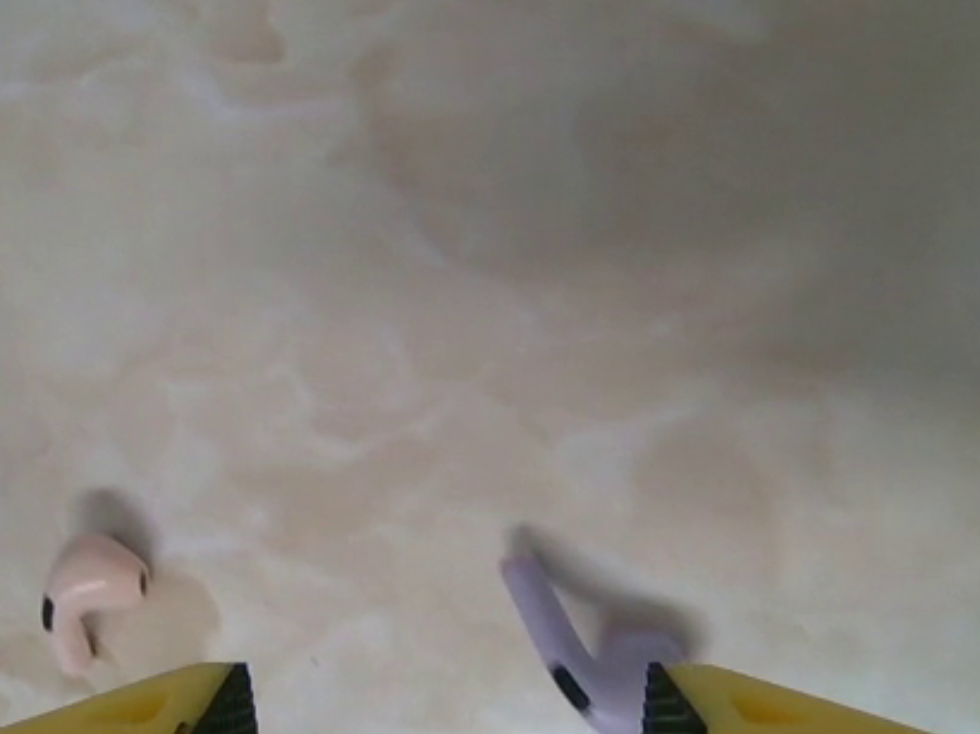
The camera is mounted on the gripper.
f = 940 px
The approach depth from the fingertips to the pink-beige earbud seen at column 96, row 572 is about 6.2 centimeters.
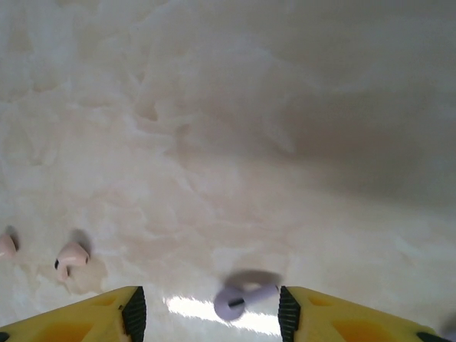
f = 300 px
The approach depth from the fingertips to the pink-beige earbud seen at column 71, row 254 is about 7.1 centimeters.
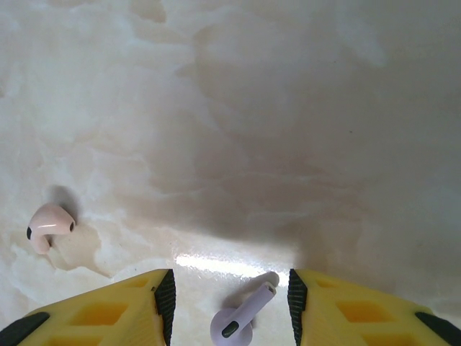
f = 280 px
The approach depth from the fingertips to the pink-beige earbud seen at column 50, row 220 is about 3.1 centimeters.
